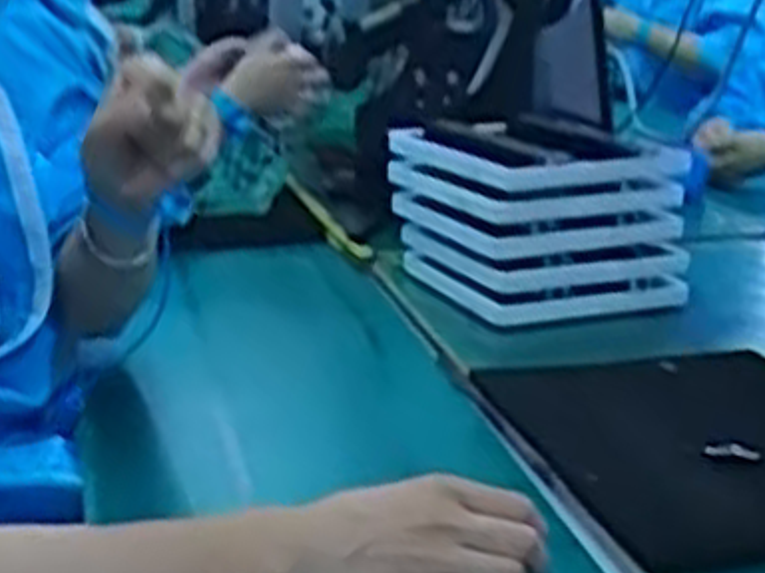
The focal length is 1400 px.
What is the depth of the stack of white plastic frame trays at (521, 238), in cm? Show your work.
Opposite edges: (389, 206), (683, 206)
Real size ~ 28.3 cm
Apparent size = 683 - 389 = 294 px
Distance from the camera = focal length * real size / apparent size = 1400 * 28.3 / 294 = 134.8 cm
